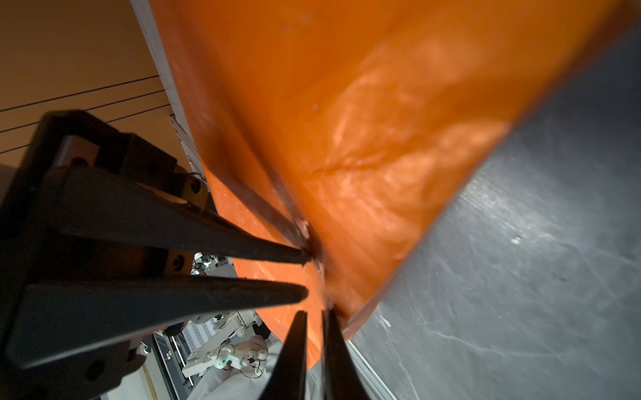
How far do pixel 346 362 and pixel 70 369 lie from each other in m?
0.097

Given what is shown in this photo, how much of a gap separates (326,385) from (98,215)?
84 mm

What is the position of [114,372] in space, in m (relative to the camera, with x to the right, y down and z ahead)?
(-0.086, 0.072, 0.097)

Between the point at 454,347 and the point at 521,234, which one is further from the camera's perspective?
the point at 454,347

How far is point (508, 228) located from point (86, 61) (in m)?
0.717

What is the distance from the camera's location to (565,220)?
0.083 meters

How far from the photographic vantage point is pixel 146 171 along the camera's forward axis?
114 mm

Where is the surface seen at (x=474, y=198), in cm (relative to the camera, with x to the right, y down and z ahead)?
(7.5, 0.2, 10.4)

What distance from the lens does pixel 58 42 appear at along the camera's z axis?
424 mm

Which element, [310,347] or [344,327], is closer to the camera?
[344,327]

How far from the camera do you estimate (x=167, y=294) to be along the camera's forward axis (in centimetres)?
6.8

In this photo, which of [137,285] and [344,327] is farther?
[344,327]

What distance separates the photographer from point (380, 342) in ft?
0.819

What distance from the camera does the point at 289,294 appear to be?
0.077 meters

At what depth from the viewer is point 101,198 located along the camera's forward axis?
71 mm

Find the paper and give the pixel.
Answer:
[346,121]

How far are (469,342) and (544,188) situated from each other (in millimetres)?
114

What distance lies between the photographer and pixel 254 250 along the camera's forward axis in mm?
77
